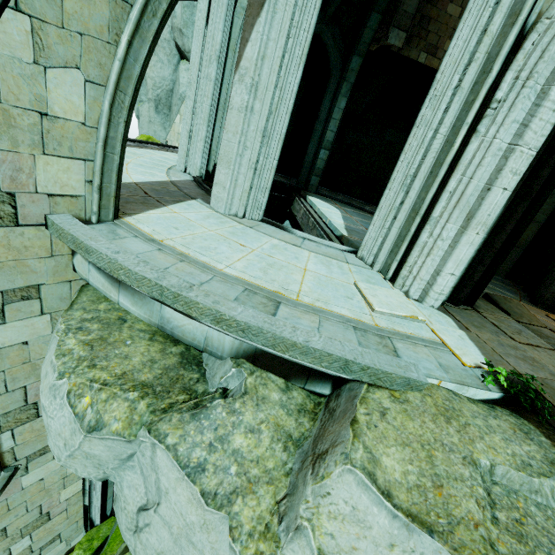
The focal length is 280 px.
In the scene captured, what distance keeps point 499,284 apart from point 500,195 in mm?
4872

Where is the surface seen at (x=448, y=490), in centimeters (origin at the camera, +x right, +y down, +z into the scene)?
(115, 143, 190)

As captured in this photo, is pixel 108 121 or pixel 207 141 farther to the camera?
pixel 207 141

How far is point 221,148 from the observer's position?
5.47 meters

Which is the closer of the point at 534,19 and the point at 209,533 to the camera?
the point at 209,533

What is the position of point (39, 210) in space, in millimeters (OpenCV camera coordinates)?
(-2756, -772, 3266)

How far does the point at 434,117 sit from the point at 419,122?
0.92 feet

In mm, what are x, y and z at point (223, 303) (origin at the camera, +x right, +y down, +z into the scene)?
(-525, 252, 2735)

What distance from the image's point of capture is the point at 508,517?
1.88 meters

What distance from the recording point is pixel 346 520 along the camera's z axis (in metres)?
1.83

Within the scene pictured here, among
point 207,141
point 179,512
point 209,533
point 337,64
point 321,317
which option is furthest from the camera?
point 337,64

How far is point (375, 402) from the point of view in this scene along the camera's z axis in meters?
2.49

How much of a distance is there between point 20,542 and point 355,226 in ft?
35.6

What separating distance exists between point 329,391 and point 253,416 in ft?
2.96

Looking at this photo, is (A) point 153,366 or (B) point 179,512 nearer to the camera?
(B) point 179,512

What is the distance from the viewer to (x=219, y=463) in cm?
230

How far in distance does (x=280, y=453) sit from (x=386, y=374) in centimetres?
116

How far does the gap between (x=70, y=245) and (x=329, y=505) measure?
350cm

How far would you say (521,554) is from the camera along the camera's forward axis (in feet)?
5.50

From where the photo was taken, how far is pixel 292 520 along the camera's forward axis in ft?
6.38

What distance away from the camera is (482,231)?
3996mm

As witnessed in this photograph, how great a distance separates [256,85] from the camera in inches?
191

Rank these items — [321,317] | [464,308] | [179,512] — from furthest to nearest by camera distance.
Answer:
[464,308] > [321,317] > [179,512]
